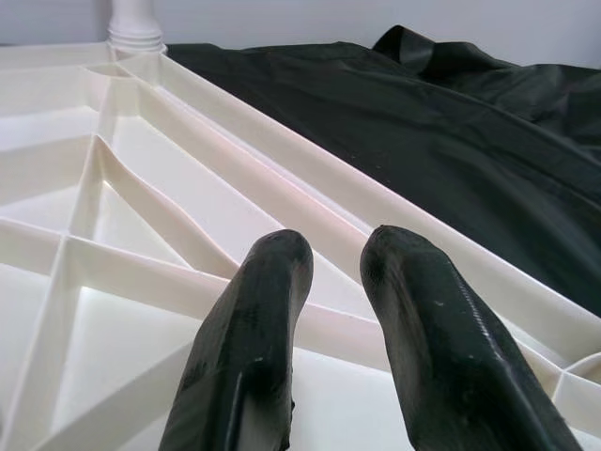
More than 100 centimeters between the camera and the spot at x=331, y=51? no
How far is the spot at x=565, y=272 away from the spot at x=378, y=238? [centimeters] 19.7 centimeters
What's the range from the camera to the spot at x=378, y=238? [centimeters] 9.0 centimeters
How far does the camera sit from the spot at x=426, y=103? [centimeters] 41.4 centimeters
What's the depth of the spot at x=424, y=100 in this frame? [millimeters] 420 millimeters
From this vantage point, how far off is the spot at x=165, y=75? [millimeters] 313 millimeters
